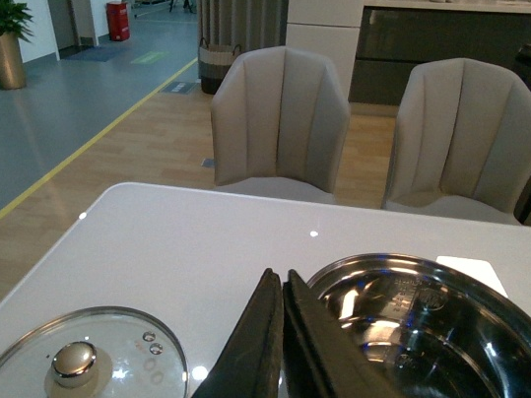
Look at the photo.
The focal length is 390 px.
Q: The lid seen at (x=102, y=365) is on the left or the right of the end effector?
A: left
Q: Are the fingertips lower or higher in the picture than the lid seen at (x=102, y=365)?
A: higher
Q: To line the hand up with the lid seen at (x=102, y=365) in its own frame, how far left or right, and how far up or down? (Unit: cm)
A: 16.3 to the left and 30.4 down
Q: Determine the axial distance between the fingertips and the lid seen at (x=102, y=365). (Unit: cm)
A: 20.3
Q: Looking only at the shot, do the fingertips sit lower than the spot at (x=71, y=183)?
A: yes
